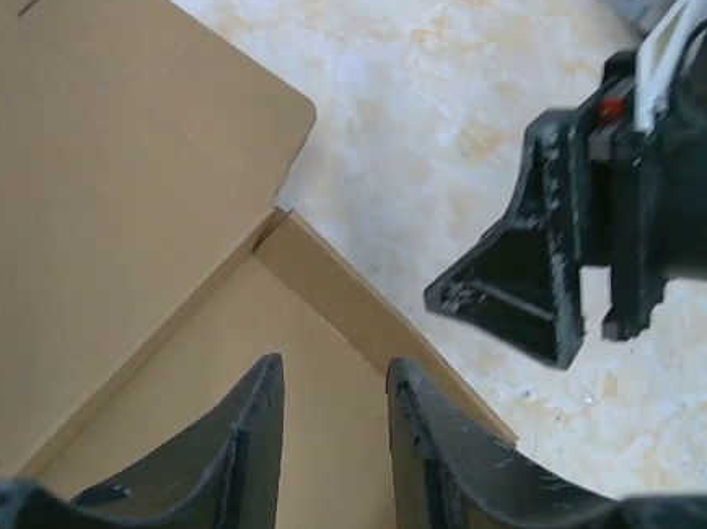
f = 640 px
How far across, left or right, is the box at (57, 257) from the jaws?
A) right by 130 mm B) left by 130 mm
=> B
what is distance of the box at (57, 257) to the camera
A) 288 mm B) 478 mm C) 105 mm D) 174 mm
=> A
